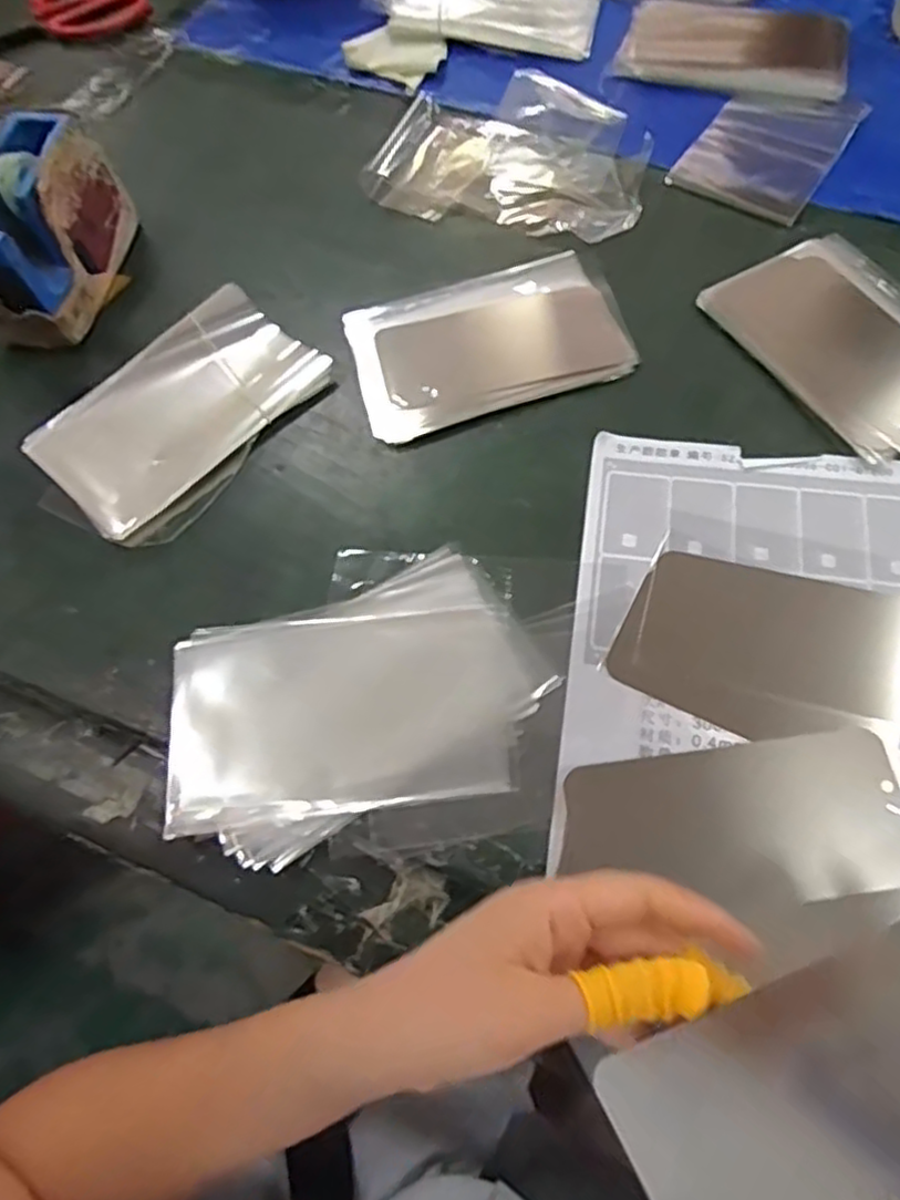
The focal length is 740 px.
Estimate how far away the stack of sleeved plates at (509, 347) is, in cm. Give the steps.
Edge pixels: (358, 382), (617, 309)
Actual span: about 17.8 cm
Span in the image = sqrt((617 - 358)^2 + (382 - 309)^2) = 269 px
Depth = focal length * actual span / span in the image = 740 * 17.8 / 269 = 49.0 cm
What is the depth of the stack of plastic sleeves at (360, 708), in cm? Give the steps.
Edge pixels: (164, 811), (561, 676)
Actual span: about 22.1 cm
Span in the image = sqrt((561 - 164)^2 + (811 - 676)^2) = 419 px
Depth = focal length * actual span / span in the image = 740 * 22.1 / 419 = 39.0 cm
